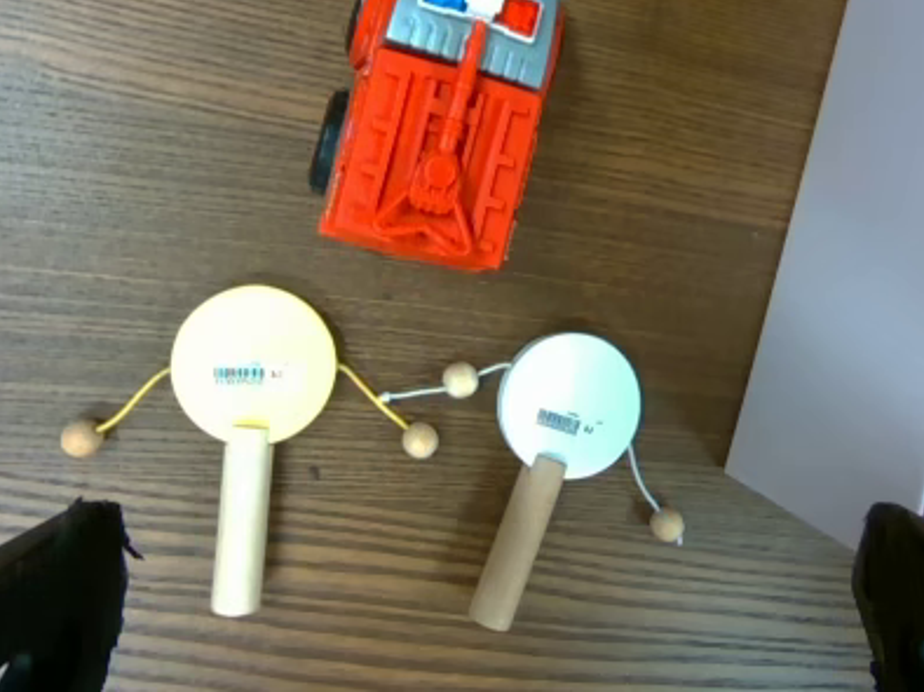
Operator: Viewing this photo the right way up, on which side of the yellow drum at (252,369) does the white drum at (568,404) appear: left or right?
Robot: Right
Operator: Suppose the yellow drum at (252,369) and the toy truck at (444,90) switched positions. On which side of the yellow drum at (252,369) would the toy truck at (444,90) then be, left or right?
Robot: Left
